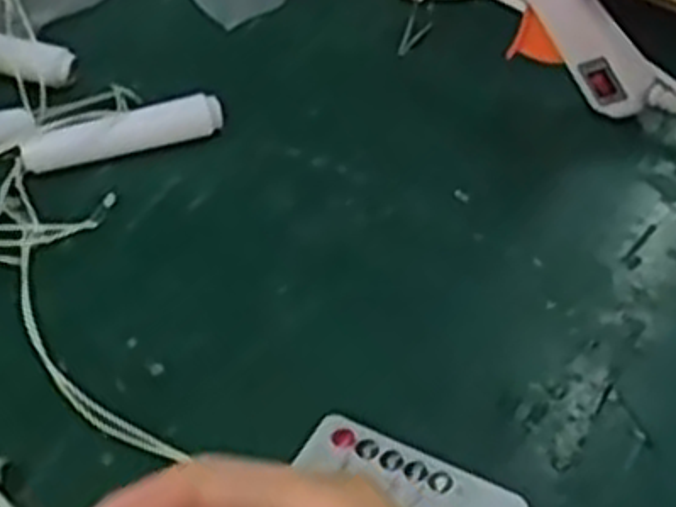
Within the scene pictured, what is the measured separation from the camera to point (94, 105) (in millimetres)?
578

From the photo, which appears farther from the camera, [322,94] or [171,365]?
[322,94]

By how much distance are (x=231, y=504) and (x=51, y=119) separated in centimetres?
30.6

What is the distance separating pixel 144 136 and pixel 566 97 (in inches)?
8.08

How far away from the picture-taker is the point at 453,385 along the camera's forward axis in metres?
0.481

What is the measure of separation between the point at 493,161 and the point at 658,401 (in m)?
0.148

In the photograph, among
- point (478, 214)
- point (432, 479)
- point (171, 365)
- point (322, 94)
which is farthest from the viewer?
point (322, 94)

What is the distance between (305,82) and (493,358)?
0.662 feet

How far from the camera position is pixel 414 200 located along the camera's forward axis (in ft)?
1.818

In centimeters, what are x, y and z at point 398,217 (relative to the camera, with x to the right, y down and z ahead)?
(2.8, -1.6, 54.7)

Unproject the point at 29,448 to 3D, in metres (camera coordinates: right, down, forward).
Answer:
(-0.110, 0.069, 0.460)

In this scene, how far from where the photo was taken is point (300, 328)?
0.500 metres

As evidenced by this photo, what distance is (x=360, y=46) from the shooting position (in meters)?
0.646

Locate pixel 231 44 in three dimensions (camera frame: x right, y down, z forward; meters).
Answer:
(-0.057, -0.111, 0.644)

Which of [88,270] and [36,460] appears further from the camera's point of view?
[88,270]

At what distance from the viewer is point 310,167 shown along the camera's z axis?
572mm

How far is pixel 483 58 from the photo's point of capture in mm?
617

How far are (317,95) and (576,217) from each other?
0.496 ft

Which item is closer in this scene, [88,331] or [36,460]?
[36,460]

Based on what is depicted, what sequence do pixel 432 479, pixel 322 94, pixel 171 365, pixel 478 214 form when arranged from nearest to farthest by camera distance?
pixel 432 479 → pixel 171 365 → pixel 478 214 → pixel 322 94

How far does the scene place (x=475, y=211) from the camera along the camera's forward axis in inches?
21.50

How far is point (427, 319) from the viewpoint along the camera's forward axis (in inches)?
19.81

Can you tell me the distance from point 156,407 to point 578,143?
0.240m
